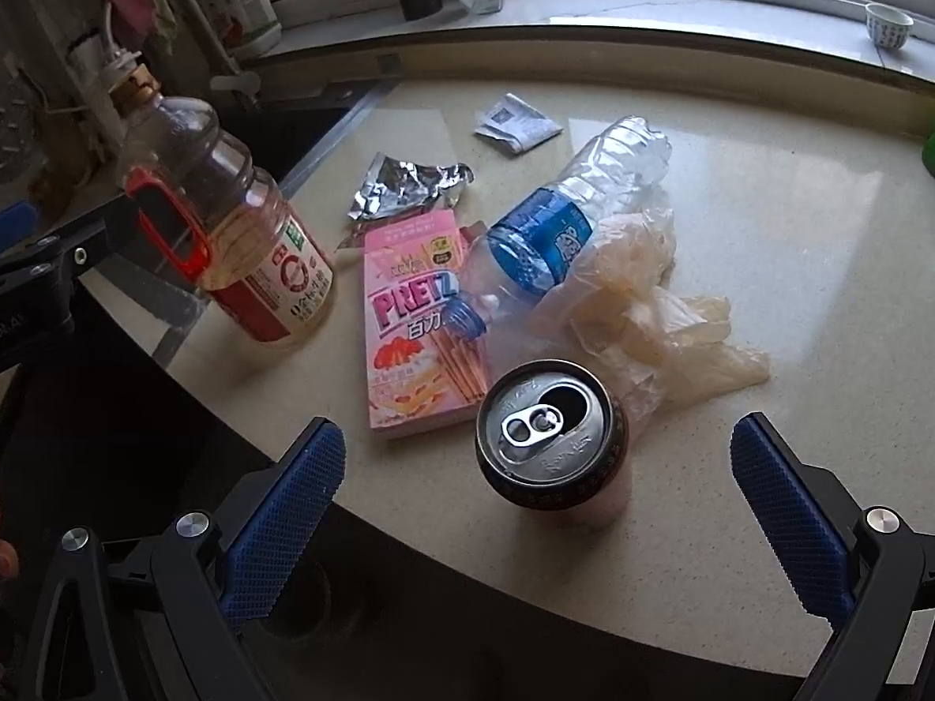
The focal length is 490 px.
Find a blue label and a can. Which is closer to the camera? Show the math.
Blue label: pixel (546, 219), depth ≈ 31.1 cm
Can: pixel (550, 433), depth ≈ 17.6 cm
Depths: 17.6 < 31.1
Answer: can
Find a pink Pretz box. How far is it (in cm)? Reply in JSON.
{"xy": [427, 380], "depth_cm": 30.3}
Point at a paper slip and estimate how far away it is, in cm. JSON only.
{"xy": [511, 123], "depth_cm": 48.8}
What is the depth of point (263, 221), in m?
0.304
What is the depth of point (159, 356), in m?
0.405
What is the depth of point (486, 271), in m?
0.343
